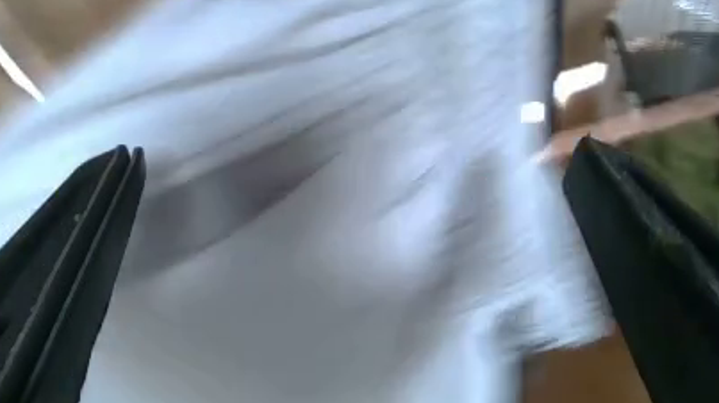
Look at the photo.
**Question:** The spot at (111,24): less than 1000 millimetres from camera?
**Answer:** Yes

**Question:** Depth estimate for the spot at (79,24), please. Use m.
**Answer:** Roughly 0.691 metres

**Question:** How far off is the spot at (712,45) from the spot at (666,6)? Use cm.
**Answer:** Roughly 15.2 centimetres

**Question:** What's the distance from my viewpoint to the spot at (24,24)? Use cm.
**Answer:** Roughly 64.0 centimetres

